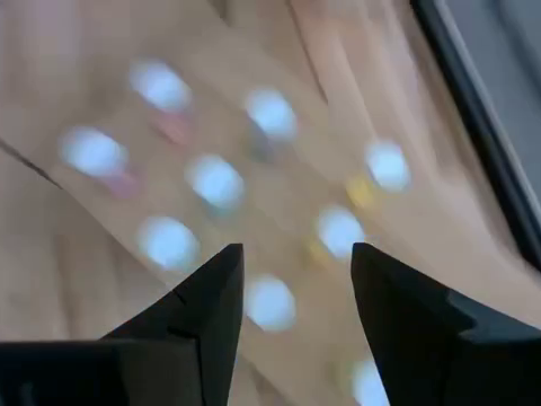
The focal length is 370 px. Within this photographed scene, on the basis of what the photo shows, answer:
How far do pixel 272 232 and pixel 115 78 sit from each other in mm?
213

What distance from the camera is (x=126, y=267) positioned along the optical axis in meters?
0.30

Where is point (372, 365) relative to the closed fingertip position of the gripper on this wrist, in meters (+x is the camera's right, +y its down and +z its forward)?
(0.046, 0.072, 0.092)

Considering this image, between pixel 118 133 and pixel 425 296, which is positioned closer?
pixel 425 296

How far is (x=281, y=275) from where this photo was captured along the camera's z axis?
0.27 meters

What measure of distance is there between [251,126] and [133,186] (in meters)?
0.10

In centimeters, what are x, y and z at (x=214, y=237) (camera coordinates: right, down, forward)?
(-4.1, 2.5, 27.0)

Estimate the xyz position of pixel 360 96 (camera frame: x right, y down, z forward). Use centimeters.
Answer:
(9.0, -10.7, 36.6)

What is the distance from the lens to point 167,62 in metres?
0.30

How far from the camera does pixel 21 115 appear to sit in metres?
0.32

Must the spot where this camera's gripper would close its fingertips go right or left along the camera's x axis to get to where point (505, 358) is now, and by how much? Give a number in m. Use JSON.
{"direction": "right", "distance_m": 0.022}

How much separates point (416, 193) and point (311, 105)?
11.3cm

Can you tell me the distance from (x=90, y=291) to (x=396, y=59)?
36.6 cm

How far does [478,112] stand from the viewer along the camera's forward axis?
1.179 ft

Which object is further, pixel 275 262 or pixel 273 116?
pixel 275 262

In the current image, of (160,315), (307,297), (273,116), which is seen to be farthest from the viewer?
(307,297)

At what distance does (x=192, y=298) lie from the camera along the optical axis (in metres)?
0.07

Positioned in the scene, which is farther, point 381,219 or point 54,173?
point 54,173

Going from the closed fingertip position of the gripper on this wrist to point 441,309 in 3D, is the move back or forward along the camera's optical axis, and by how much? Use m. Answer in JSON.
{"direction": "back", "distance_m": 0.041}

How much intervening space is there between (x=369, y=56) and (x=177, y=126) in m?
0.22

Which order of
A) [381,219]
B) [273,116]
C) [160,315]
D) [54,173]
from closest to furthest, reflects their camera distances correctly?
1. [160,315]
2. [273,116]
3. [381,219]
4. [54,173]

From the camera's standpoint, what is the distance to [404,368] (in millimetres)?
78

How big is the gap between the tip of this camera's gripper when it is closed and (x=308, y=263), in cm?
16.7

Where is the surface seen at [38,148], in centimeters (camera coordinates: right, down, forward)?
(-20.3, -4.8, 31.7)

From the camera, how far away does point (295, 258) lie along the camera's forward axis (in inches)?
10.74

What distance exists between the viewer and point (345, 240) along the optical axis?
0.712 feet

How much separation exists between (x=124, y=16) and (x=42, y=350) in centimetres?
40.1
